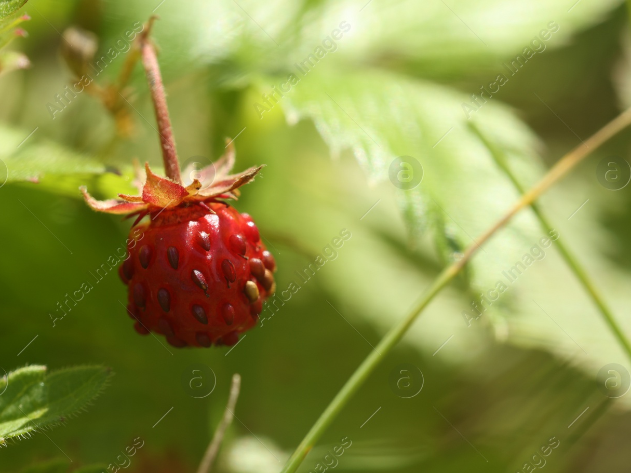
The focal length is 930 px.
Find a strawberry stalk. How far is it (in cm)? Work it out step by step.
Pixel: (159, 105)
Opposite edges: (149, 18), (177, 183)
Size in the image = √((177 - 149)² + (183 - 18)²) = 167 px
Actual size ≈ 1.3 cm
Depth = focal length × actual size / size in the image = 930 × 1.3 / 167 = 7.2 cm
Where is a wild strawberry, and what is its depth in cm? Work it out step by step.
Pixel: (190, 245)
Opposite edges: (145, 28), (213, 342)
Size in the image = √((213 - 145)² + (342 - 28)²) = 321 px
Actual size ≈ 2.4 cm
Depth = focal length × actual size / size in the image = 930 × 2.4 / 321 = 7.0 cm
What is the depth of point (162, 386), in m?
0.101
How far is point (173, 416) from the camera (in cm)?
10.0
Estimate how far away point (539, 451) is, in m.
0.102
